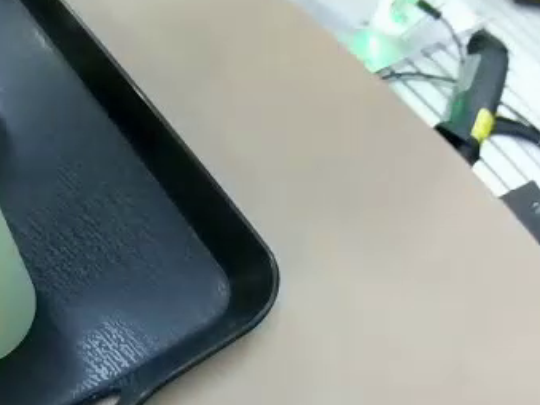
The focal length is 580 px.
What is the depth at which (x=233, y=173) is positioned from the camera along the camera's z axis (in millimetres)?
355

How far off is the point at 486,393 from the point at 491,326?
4.0cm

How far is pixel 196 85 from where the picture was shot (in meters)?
0.392

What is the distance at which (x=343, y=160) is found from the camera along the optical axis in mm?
368

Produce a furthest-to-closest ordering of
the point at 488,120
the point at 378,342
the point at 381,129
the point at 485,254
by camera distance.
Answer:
1. the point at 488,120
2. the point at 381,129
3. the point at 485,254
4. the point at 378,342

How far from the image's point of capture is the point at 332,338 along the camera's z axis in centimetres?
30.3

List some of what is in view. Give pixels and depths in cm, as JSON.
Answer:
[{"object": "tray", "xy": [155, 259], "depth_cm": 31.3}]

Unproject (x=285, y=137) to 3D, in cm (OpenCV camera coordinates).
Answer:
(1.1, -4.2, 37.3)

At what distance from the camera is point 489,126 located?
0.551m

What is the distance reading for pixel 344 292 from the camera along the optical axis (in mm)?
318

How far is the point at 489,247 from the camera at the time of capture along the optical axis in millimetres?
346

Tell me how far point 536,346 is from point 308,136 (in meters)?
0.193

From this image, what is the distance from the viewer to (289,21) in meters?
0.438

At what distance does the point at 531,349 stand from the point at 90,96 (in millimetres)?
322

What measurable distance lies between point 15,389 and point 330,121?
0.257 meters

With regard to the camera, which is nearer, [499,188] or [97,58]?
[97,58]

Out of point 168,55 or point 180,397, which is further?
point 168,55

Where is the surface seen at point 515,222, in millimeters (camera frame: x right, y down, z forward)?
(162, 9, 360)
